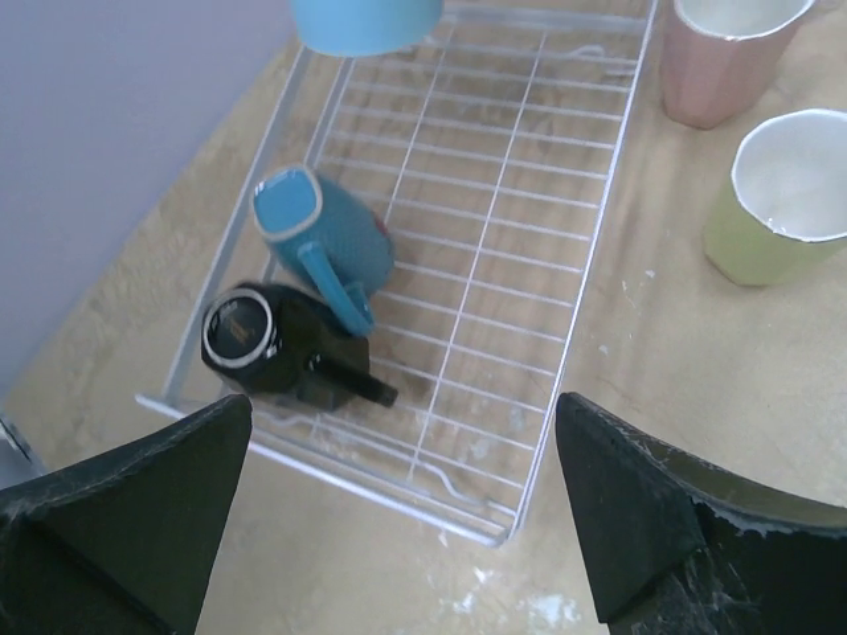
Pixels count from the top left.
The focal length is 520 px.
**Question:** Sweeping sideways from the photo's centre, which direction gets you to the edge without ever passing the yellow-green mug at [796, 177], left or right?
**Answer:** left

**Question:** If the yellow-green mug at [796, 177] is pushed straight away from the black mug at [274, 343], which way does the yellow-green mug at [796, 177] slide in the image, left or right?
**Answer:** right

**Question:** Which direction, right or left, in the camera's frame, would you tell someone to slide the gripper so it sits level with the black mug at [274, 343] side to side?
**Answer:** left

